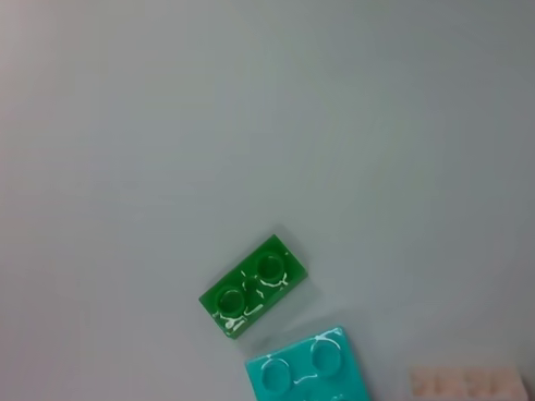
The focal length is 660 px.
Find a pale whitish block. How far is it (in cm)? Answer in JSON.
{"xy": [470, 397], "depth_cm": 19.0}
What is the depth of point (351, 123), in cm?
22.1
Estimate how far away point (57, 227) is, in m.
0.222
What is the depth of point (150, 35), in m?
0.238
